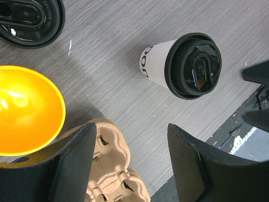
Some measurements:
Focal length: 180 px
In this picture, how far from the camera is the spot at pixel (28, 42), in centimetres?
Approximately 21 centimetres.

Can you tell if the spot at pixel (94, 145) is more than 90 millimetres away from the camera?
Yep.

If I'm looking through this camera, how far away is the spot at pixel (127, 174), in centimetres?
Approximately 29 centimetres.

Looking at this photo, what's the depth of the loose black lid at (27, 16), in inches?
Approximately 8 inches.

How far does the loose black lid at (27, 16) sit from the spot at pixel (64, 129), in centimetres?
Approximately 17 centimetres.

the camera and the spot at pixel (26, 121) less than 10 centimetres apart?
Nope.

